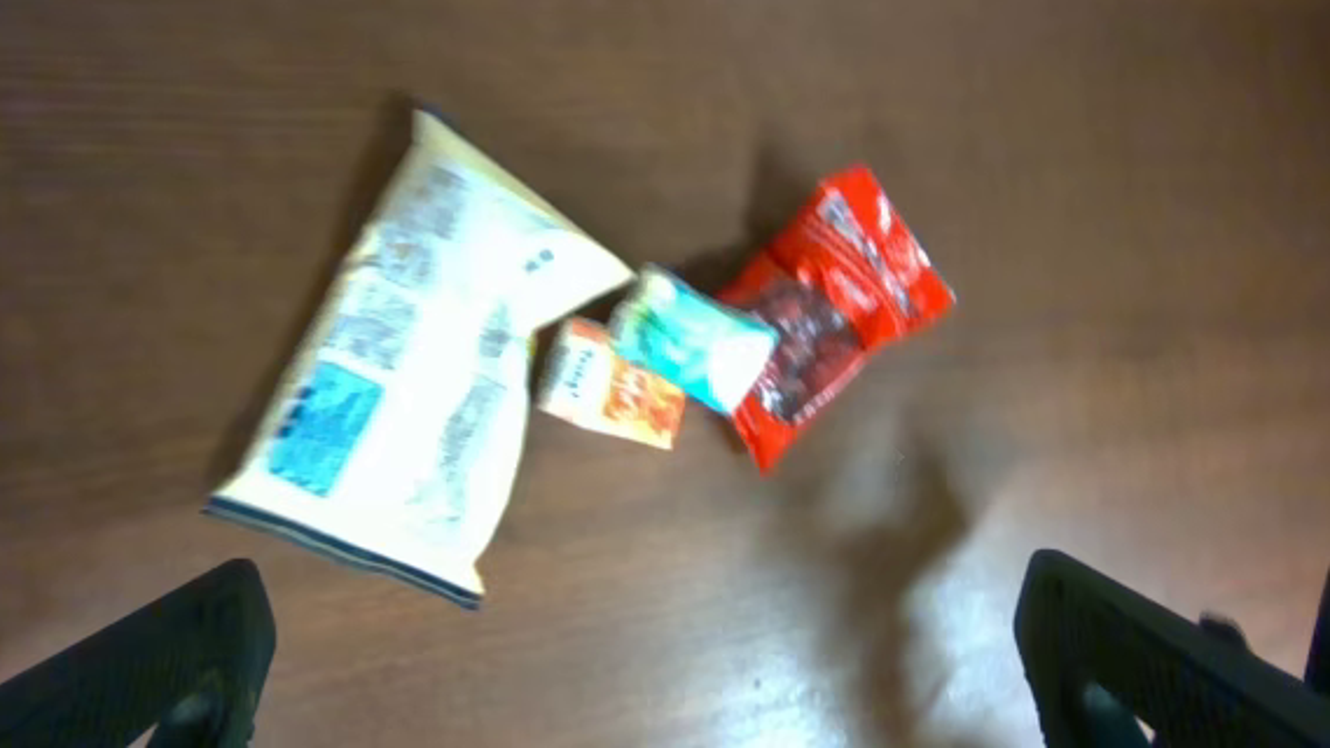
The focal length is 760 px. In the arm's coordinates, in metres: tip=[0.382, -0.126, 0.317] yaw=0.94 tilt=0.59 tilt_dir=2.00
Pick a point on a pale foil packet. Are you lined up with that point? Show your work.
Pale foil packet: at (379, 463)
Where the gripper would land: (461, 421)
Offset right in the image ≈ -0.038 m
Offset up in the image ≈ -0.021 m
Image right, in the arm's axes = (cos(yaw), sin(yaw)) = (cos(0.94), sin(0.94)) = (0.590, 0.808)
Image up, in the arm's axes = (-sin(yaw), cos(yaw)) = (-0.808, 0.590)
Move = offset right × image right + offset up × image up = -0.038 × (0.590, 0.808) + (-0.021) × (-0.808, 0.590) = (-0.005, -0.043) m
Target = tip + move = (0.382, -0.126) + (-0.005, -0.043) = (0.377, -0.169) m
Distance to move = √((-0.005)² + (-0.043)²) = 0.043 m
Lined up (within 0.02 m)? 0.043 ≥ 0.02, so no
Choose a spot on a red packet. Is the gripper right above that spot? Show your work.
Red packet: at (842, 284)
Where the gripper would land: (461, 421)
Offset right in the image ≈ 0.212 m
Offset up in the image ≈ 0.076 m
Image right, in the arm's axes = (cos(yaw), sin(yaw)) = (cos(0.94), sin(0.94)) = (0.590, 0.808)
Image up, in the arm's axes = (-sin(yaw), cos(yaw)) = (-0.808, 0.590)
Move = offset right × image right + offset up × image up = 0.212 × (0.590, 0.808) + 0.076 × (-0.808, 0.590) = (0.064, 0.216) m
Target = tip + move = (0.382, -0.126) + (0.064, 0.216) = (0.446, 0.090) m
Distance to move = √(0.064² + 0.216²) = 0.225 m
Lined up (within 0.02 m)? 0.225 ≥ 0.02, so no
